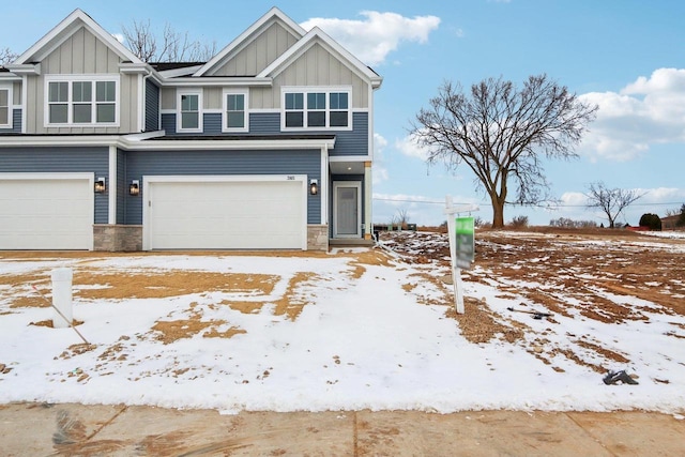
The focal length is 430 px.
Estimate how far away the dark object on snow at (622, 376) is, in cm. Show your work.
Endpoints: (603, 381), (637, 381)
Physical size ~ 30.8 cm
Size in the image = 637 - 603 = 34 px
Distance = focal length * physical size / size in the image = 430 * 30.8 / 34 = 389.5 cm
